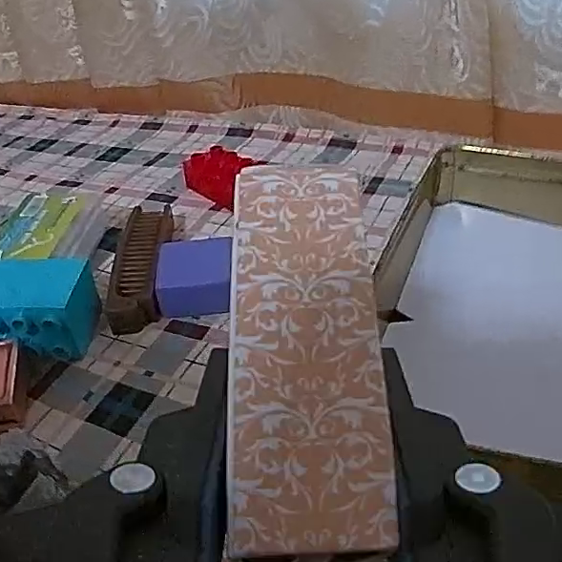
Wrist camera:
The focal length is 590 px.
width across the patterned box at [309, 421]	24 mm
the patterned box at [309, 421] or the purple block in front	the patterned box
